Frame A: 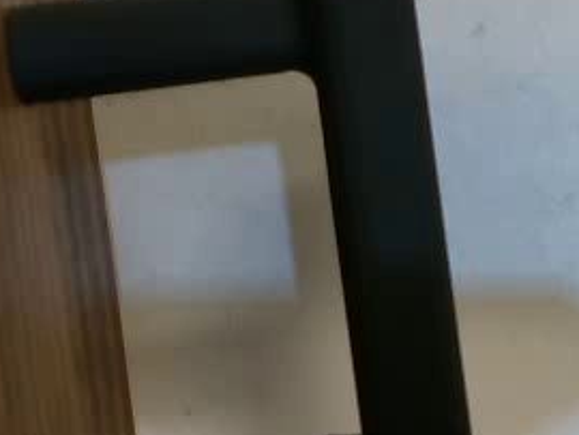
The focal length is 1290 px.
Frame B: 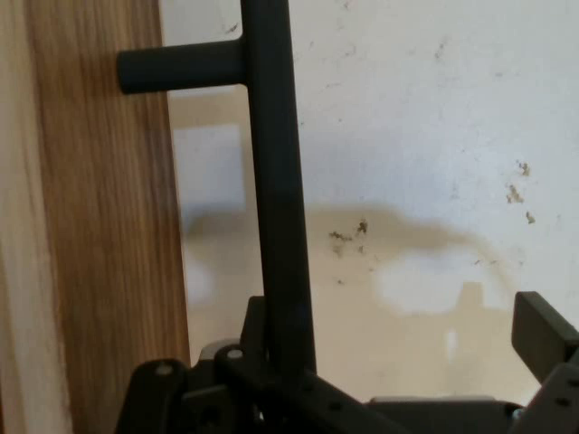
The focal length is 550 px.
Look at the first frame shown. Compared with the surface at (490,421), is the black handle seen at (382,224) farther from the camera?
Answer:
nope
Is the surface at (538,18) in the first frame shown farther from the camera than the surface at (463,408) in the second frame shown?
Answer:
yep
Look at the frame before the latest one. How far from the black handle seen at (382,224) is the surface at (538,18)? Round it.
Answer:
0.10 m
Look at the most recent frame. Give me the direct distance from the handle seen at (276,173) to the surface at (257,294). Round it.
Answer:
0.10 m
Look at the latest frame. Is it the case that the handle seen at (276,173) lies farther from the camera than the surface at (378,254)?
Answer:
nope
